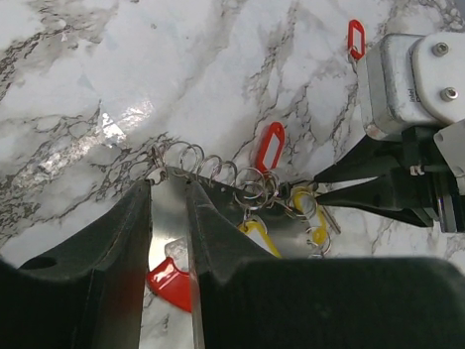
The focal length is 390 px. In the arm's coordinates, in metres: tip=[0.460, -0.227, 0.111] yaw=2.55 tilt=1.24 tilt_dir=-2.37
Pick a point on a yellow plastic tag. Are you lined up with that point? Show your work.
Yellow plastic tag: pixel (257, 230)
Spot straight below the gripper: (92, 214)
Gap right in the image ≈ 0.117 m
Gap up in the image ≈ -0.004 m
Image right, in the arm's axes = (cos(yaw), sin(yaw)) = (cos(2.55), sin(2.55)) = (-0.830, 0.558)
Image up, in the arm's axes = (-sin(yaw), cos(yaw)) = (-0.558, -0.830)
Move = gap right × image right + gap up × image up = 0.117 × (-0.830, 0.558) + (-0.004) × (-0.558, -0.830) = (-0.095, 0.069) m
Goal = tip + move = (0.460, -0.227) + (-0.095, 0.069) = (0.365, -0.158) m
Length of the move = √((-0.095)² + 0.069²) = 0.117 m
Lined up (within 0.02 m)? 0.117 ≥ 0.02, so no
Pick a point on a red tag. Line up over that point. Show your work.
Red tag: pixel (273, 142)
Spot straight below the gripper: (92, 214)
Gap right in the image ≈ 0.142 m
Gap up in the image ≈ 0.065 m
Image right, in the arm's axes = (cos(yaw), sin(yaw)) = (cos(2.55), sin(2.55)) = (-0.830, 0.558)
Image up, in the arm's axes = (-sin(yaw), cos(yaw)) = (-0.558, -0.830)
Move = gap right × image right + gap up × image up = 0.142 × (-0.830, 0.558) + 0.065 × (-0.558, -0.830) = (-0.154, 0.025) m
Goal = tip + move = (0.460, -0.227) + (-0.154, 0.025) = (0.306, -0.202) m
Length of the move = √((-0.154)² + 0.025²) = 0.156 m
Lined up before moving (within 0.02 m)? 0.156 ≥ 0.02, so no
